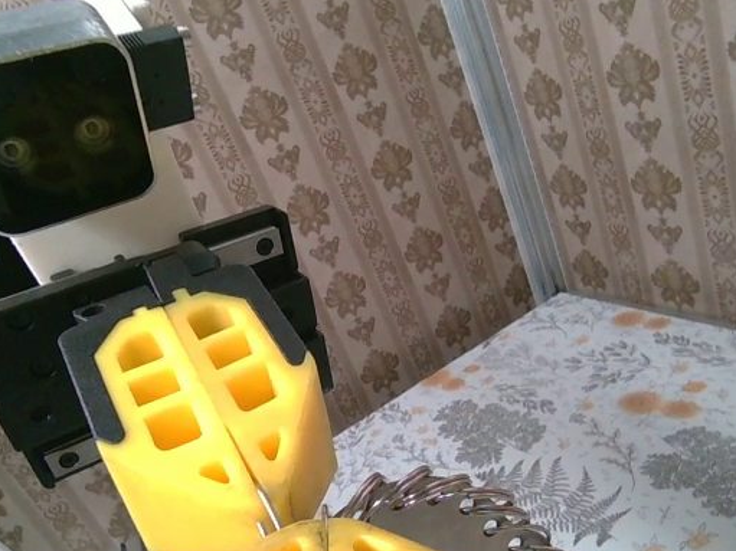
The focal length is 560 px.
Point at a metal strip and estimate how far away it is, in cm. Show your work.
Pixel: (509, 133)
Endpoints: (489, 146), (523, 135)
Size in the image = √((523 − 489)² + (146 − 135)²) = 36 px
True size ≈ 5.2 cm
Depth = focal length × true size / size in the image = 560 × 5.2 / 36 = 80.9 cm
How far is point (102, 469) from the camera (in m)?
0.756
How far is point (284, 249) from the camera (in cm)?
18.6
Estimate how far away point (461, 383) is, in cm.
78.3
